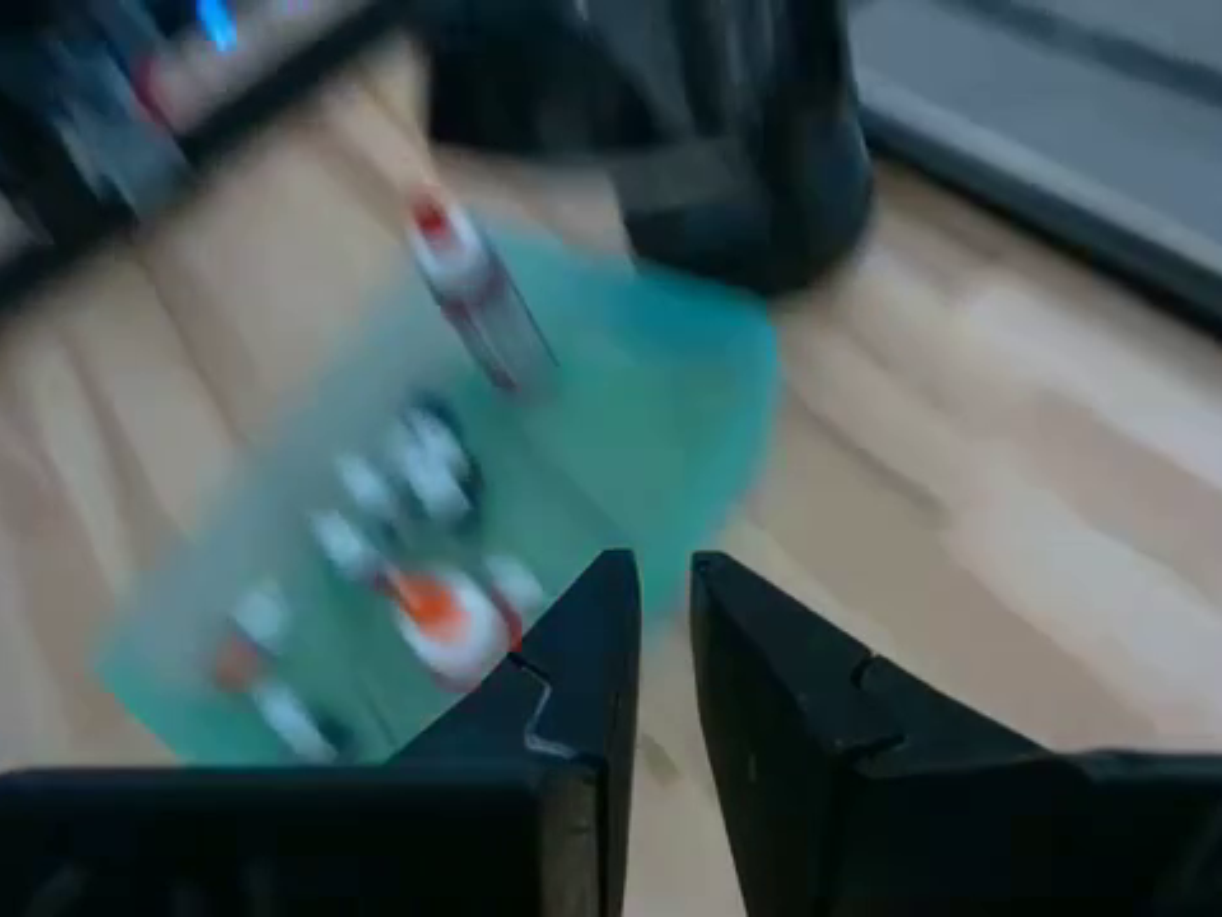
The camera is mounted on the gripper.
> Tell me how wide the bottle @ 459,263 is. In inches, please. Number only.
1.4
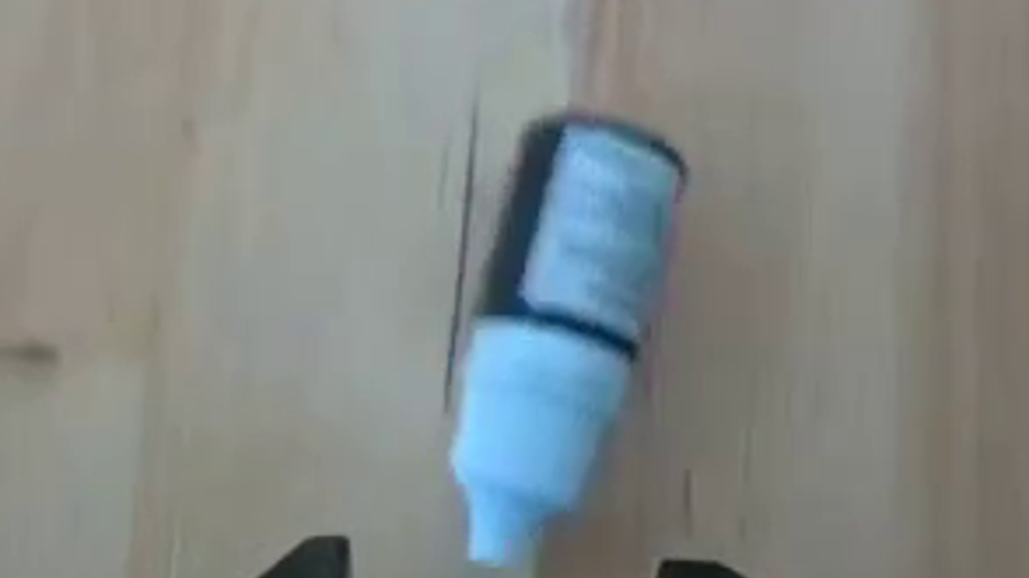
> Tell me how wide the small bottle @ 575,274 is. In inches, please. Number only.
0.7
